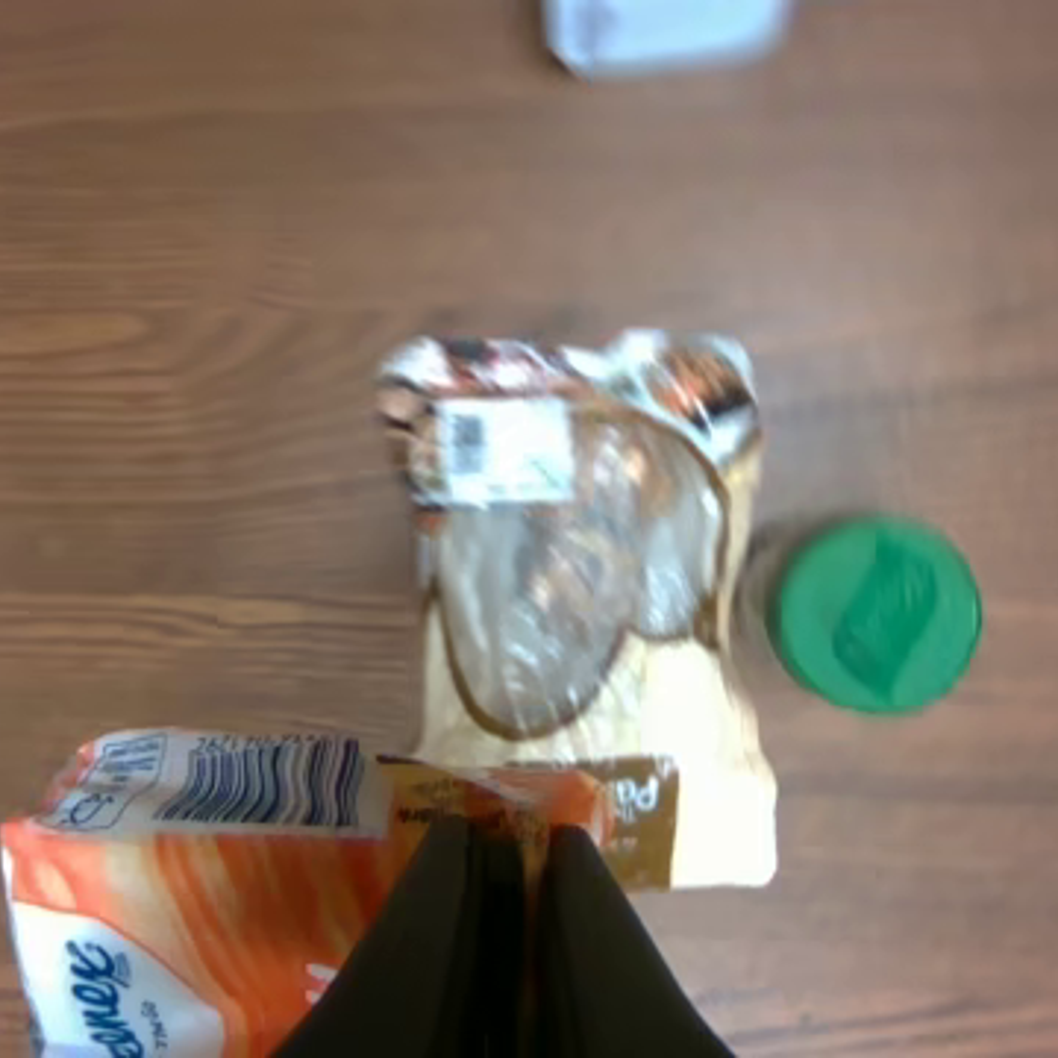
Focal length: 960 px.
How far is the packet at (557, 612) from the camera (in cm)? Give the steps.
True size: about 12.9 cm
Endpoints: (425, 618), (730, 605)
Size in the image = sqrt((730 - 425)^2 + (618 - 605)^2) = 305 px
Depth = focal length * true size / size in the image = 960 * 12.9 / 305 = 40.6 cm
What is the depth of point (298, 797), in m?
0.104
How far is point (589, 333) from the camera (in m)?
0.404
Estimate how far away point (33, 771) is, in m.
0.418
